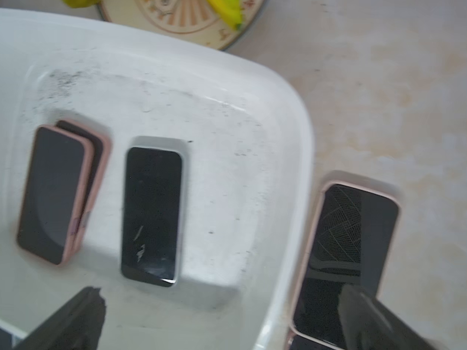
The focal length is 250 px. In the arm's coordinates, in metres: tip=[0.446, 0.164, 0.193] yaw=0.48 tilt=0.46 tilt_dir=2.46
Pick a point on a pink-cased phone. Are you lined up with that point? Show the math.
Pink-cased phone: at (70, 125)
Where the gripper would land: (257, 188)
Offset right in the picture ~ -0.219 m
Offset up in the picture ~ 0.062 m
Picture right, in the arm's axes = (cos(yaw), sin(yaw)) = (cos(0.48), sin(0.48)) = (0.887, 0.462)
Picture up, in the arm's axes = (-sin(yaw), cos(yaw)) = (-0.462, 0.887)
Move = offset right * picture right + offset up * picture up = -0.219 * (0.887, 0.462) + 0.062 * (-0.462, 0.887) = (-0.223, -0.046) m
Target = tip + move = (0.446, 0.164) + (-0.223, -0.046) = (0.223, 0.118) m
Length of the move = sqrt((-0.223)**2 + (-0.046)**2) = 0.228 m
Lined up (within 0.02 m)? 0.228 >= 0.02, so no
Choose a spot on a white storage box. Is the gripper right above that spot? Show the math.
White storage box: at (33, 68)
Where the gripper would land: (257, 188)
Offset right in the picture ~ -0.243 m
Offset up in the picture ~ 0.120 m
Picture right, in the arm's axes = (cos(yaw), sin(yaw)) = (cos(0.48), sin(0.48)) = (0.887, 0.462)
Picture up, in the arm's axes = (-sin(yaw), cos(yaw)) = (-0.462, 0.887)
Move = offset right * picture right + offset up * picture up = -0.243 * (0.887, 0.462) + 0.120 * (-0.462, 0.887) = (-0.271, -0.006) m
Target = tip + move = (0.446, 0.164) + (-0.271, -0.006) = (0.175, 0.158) m
Length of the move = sqrt((-0.271)**2 + (-0.006)**2) = 0.271 m
Lined up (within 0.02 m)? 0.271 >= 0.02, so no
